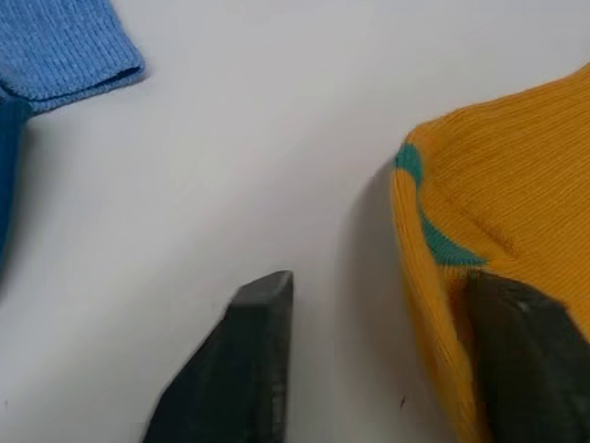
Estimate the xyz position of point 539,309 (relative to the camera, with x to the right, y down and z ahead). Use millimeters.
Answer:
(36, 13, 71)

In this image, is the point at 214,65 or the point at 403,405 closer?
the point at 403,405

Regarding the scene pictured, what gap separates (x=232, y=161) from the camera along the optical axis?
0.394 feet

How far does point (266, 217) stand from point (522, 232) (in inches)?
2.21

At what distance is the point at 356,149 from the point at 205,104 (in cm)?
3.9

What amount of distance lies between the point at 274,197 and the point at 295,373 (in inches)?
1.57

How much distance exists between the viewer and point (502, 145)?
115 mm

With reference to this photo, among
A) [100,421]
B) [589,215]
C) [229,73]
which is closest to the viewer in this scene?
[100,421]

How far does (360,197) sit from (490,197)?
0.029m

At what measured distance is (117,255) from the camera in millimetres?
105

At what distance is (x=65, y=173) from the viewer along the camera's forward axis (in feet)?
0.377

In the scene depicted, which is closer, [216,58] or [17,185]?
[17,185]

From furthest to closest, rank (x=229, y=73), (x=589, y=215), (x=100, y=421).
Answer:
(x=229, y=73)
(x=589, y=215)
(x=100, y=421)

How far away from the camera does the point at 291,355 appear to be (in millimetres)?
97

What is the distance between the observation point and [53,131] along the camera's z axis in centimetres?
12.1

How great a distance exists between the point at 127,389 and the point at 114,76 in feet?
0.254

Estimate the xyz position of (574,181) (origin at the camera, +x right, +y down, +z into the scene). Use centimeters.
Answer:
(6.6, -1.0, 11.5)

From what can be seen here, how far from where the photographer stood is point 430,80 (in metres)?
0.141

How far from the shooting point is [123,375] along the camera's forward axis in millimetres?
93

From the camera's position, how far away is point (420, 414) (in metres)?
0.093

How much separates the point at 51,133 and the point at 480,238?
0.099 m

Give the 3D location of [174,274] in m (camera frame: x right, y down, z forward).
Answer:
(-0.024, 0.011, 0.104)

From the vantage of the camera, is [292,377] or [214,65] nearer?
[292,377]
